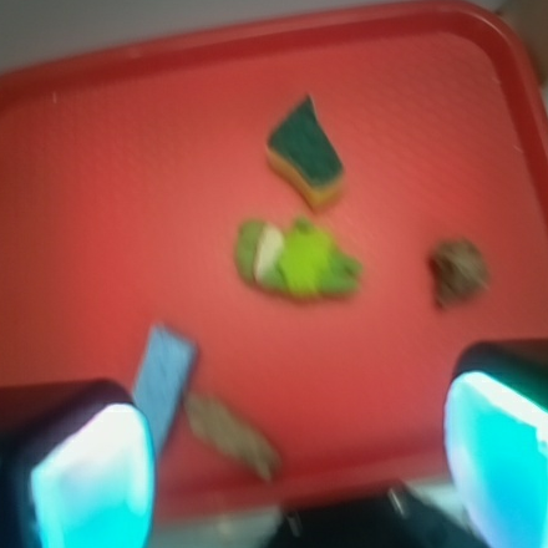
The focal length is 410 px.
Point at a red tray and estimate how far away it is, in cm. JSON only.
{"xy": [107, 172], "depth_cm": 27.2}
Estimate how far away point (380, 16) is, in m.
0.277
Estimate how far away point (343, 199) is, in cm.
26.9
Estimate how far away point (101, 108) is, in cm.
28.0
